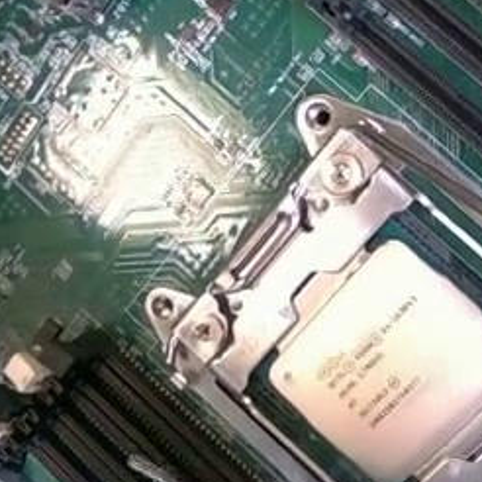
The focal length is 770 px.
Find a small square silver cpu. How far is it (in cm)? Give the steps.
Location: (400, 361)
Opposite edges: (329, 439), (463, 296)
Apparent size = sqrt((463 - 329)**2 + (439 - 296)**2) = 196 px
Real size ~ 4.1 cm
Distance from the camera = focal length * real size / apparent size = 770 * 4.1 / 196 = 16.1 cm
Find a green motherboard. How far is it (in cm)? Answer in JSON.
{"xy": [53, 95], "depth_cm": 18.1}
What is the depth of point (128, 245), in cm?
18.2
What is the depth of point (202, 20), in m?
0.17
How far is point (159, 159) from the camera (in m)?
0.18
